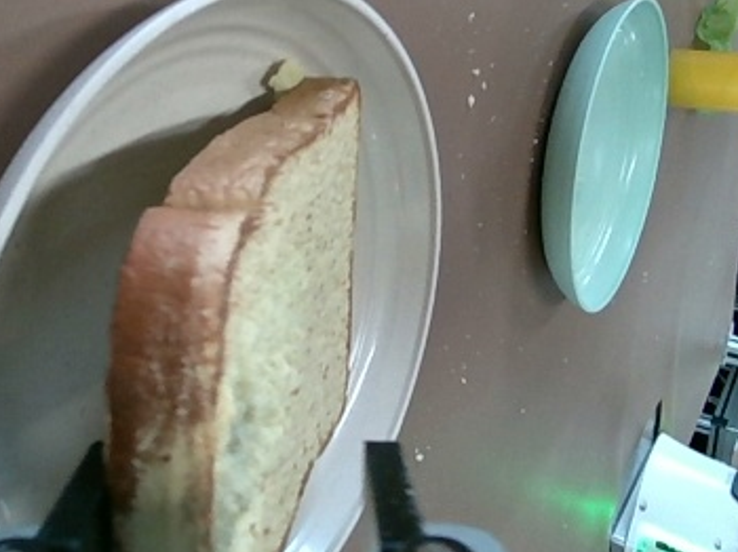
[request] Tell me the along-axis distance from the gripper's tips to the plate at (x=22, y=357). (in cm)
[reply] 1.8 centimeters
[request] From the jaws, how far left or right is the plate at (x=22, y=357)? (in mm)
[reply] 51 millimeters to the left
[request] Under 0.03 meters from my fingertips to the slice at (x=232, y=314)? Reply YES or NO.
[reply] NO
